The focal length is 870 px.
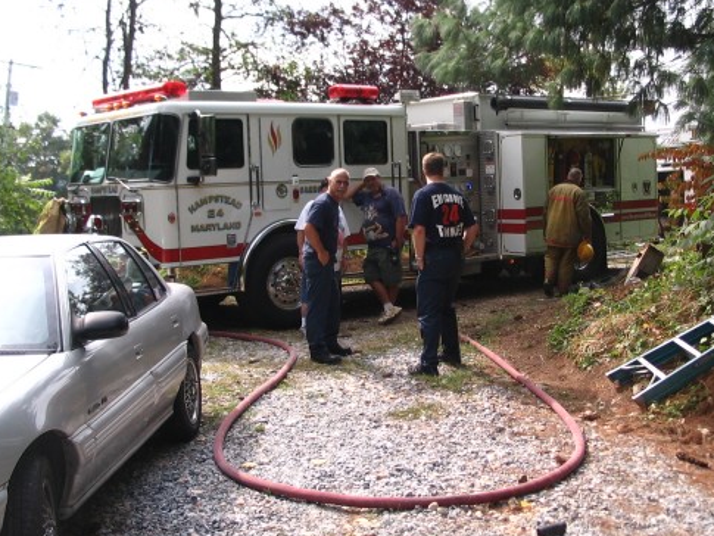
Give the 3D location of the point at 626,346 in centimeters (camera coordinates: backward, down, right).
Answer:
(-668, 61, 208)

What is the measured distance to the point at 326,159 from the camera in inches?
401

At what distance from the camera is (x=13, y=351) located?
386 centimetres

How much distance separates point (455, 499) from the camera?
14.3ft

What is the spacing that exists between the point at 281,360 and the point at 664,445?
401cm

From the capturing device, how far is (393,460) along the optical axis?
5082 mm

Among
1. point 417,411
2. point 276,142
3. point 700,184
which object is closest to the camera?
point 417,411

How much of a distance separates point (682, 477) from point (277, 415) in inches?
110

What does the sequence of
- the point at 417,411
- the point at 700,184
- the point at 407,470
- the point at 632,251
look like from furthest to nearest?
1. the point at 632,251
2. the point at 700,184
3. the point at 417,411
4. the point at 407,470

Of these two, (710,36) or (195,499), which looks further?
(710,36)

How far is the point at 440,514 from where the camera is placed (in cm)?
427

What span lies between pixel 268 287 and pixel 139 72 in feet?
24.6

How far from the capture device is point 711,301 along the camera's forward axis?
644 centimetres

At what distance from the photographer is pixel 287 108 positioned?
982 cm

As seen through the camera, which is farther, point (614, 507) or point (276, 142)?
point (276, 142)

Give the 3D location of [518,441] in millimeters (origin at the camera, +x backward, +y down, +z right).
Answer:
(-5348, 1062, 995)

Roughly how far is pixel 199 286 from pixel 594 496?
5940mm

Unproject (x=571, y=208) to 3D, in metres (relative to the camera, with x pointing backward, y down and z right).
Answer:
(-10.47, -0.72, 2.61)

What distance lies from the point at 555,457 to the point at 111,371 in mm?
2489

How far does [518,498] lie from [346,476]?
0.98 metres

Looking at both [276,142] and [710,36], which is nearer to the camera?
[710,36]

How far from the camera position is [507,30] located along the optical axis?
329 inches

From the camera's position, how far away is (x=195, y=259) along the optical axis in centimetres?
926
